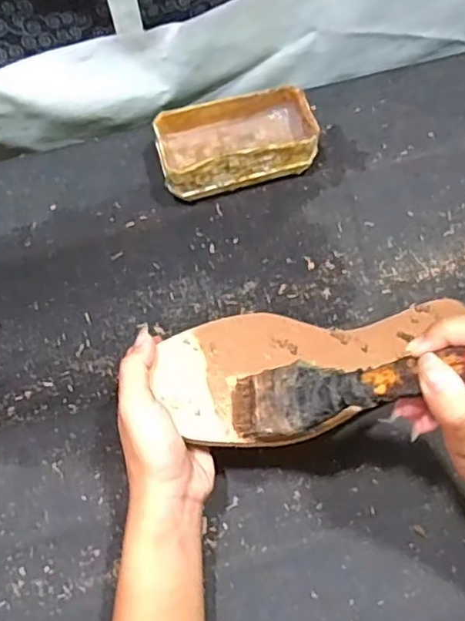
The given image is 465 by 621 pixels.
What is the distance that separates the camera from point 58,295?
50.4cm

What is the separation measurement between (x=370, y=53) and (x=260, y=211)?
17.31 inches

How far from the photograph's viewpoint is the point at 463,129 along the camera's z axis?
532 millimetres

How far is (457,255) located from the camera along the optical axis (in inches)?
20.21

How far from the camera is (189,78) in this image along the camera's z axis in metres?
0.740

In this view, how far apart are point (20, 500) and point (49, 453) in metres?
0.036

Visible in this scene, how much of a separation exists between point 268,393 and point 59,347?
8.70 inches

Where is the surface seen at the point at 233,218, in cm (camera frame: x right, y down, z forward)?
(0.1, -7.6, 51.2)

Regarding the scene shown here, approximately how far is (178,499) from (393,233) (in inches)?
11.51

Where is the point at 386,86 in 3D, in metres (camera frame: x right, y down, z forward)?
(0.137, -0.200, 0.553)

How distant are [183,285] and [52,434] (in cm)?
16.0

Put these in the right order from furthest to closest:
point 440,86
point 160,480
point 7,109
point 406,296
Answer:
1. point 7,109
2. point 440,86
3. point 406,296
4. point 160,480

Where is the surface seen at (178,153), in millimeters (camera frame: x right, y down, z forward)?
(-46, -132, 520)

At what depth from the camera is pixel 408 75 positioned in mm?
556

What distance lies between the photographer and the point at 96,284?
1.662 feet

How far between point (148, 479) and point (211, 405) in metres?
0.057

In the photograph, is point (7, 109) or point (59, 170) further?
point (7, 109)

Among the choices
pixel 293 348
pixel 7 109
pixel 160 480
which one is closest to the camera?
pixel 160 480

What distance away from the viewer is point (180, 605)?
33.6 centimetres

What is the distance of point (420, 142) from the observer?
530 millimetres

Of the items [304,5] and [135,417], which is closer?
[135,417]

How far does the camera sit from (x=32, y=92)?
0.676 meters

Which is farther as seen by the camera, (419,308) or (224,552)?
(419,308)
